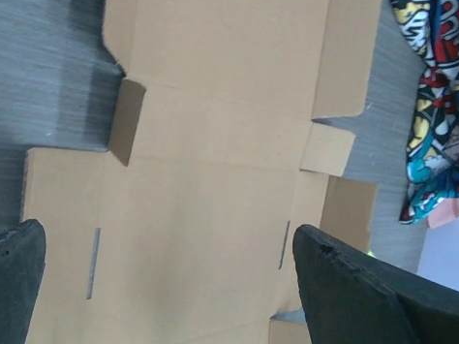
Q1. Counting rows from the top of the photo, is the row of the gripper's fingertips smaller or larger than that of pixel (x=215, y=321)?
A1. Smaller.

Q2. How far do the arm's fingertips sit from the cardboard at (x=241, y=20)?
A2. Approximately 0.294 metres.

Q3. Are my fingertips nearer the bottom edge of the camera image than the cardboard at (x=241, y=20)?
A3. Yes.

